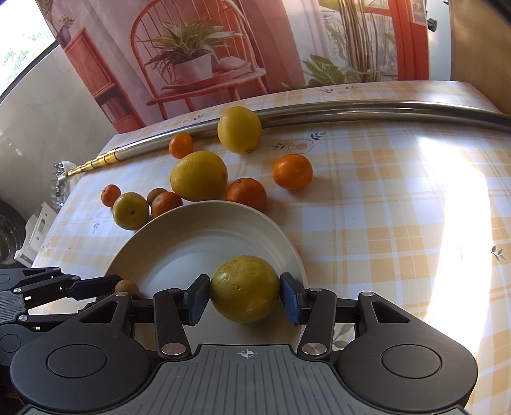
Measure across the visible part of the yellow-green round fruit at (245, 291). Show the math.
Actual span ≈ 3.9 cm
Edge pixels: (245, 255), (245, 323)
Span in pixels = 323 - 255 = 68 px
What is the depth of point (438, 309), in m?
0.120
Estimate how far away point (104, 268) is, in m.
0.259
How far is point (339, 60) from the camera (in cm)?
51.0
